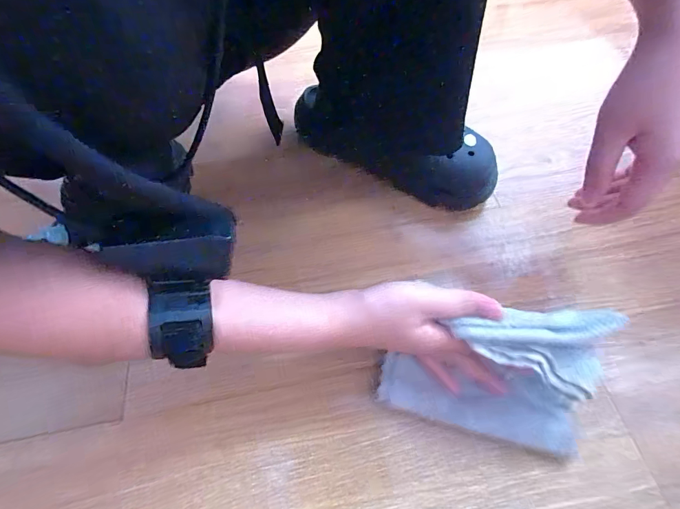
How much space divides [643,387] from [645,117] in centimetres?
22.2

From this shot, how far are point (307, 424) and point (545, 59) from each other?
2.916ft

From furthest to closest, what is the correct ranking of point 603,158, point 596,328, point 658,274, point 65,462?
point 658,274
point 65,462
point 603,158
point 596,328

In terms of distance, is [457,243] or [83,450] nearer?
[83,450]

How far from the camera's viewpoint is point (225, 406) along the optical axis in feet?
1.056

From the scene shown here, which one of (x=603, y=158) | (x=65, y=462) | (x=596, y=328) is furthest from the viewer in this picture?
(x=65, y=462)

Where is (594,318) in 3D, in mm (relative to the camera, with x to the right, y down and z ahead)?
(171, 43, 262)

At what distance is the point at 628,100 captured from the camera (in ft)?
0.887

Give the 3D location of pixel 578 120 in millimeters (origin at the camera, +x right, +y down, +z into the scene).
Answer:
(318, -179, 519)

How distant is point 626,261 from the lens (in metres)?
0.398

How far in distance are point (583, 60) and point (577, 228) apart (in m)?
0.540

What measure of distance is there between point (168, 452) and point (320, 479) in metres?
0.124

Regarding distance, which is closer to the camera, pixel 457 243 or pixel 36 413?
pixel 36 413

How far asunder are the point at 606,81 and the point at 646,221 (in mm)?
413

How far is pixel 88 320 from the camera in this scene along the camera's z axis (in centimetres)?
23.3

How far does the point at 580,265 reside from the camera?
396mm

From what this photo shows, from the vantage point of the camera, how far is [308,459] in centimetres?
30.6

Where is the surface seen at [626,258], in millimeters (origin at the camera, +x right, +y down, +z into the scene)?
(297, 4, 402)

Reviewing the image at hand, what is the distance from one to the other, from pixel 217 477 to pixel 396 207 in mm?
315

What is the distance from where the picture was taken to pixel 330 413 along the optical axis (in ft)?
1.040

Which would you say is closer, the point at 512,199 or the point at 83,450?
the point at 83,450

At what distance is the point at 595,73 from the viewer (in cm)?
73.1

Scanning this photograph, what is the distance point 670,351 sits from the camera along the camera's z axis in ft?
1.140
